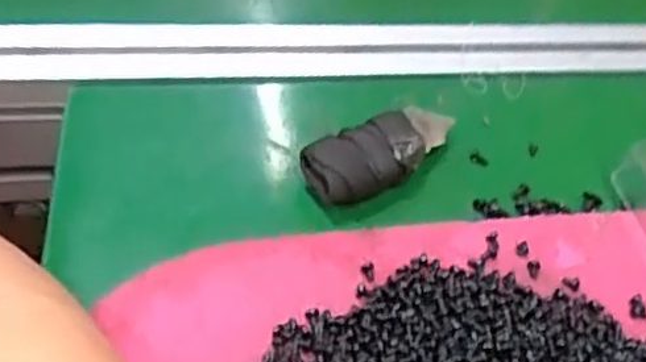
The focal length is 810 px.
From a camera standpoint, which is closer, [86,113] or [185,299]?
[185,299]

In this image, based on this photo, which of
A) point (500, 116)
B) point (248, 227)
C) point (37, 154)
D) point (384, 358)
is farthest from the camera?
point (37, 154)

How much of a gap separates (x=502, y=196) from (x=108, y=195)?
6.25 inches

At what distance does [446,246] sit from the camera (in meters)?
0.30

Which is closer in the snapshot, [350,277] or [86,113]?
[350,277]

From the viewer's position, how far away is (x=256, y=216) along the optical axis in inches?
12.92

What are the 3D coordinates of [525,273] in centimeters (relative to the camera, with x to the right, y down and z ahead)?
(7.5, 3.4, 29.8)

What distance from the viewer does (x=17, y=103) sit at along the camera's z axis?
1.241 feet

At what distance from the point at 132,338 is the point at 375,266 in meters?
0.09

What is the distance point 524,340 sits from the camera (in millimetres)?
264

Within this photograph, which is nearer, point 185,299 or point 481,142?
point 185,299

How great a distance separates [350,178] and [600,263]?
102 mm

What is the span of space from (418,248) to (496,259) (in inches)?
1.16

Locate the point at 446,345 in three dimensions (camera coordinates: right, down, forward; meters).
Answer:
(0.040, 0.054, 0.264)

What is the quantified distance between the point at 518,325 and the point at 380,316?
4.7 centimetres

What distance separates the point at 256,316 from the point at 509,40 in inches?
8.59

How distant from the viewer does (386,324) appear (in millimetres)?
274

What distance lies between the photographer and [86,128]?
0.34 meters

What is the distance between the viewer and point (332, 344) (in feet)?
0.89

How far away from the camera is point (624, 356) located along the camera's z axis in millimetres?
267

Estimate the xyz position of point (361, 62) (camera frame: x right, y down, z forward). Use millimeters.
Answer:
(20, -60, 405)

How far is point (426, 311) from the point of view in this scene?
10.94 inches

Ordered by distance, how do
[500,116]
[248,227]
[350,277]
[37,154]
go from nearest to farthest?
[350,277] → [248,227] → [500,116] → [37,154]
